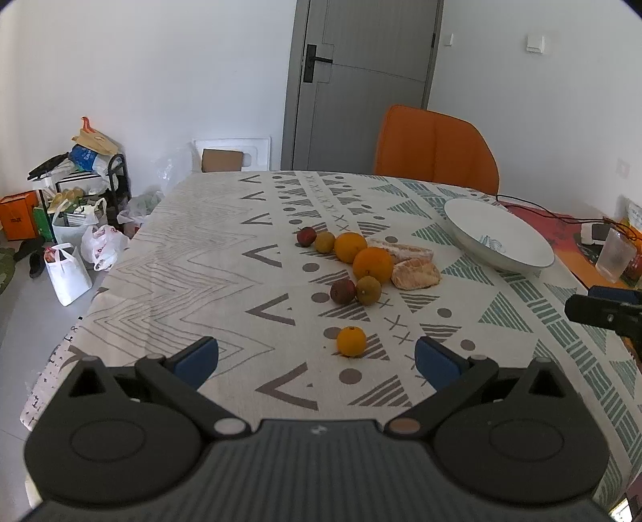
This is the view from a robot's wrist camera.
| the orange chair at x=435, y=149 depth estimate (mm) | 874 |
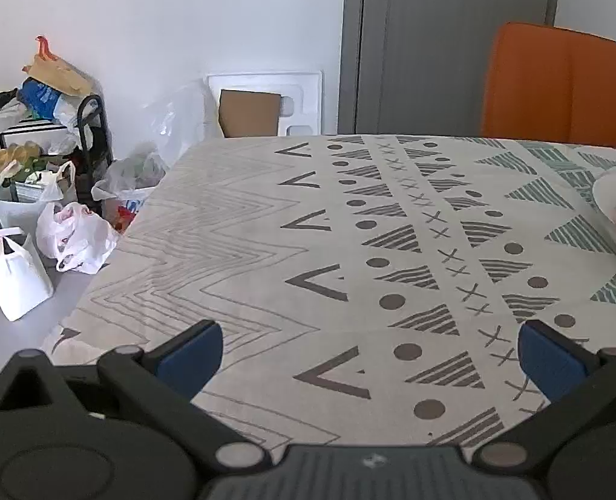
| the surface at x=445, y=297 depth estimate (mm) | 323 |
